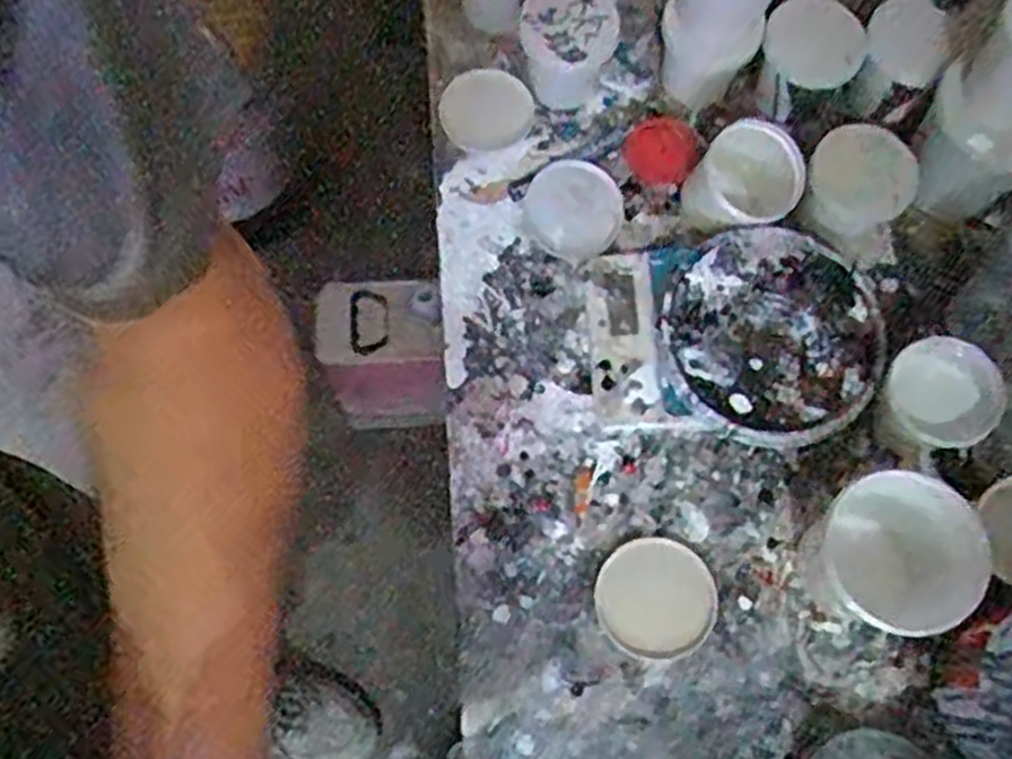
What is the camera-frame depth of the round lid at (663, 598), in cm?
59.5
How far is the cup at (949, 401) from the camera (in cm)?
59.6
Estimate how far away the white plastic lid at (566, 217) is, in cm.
67.0
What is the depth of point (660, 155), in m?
0.669
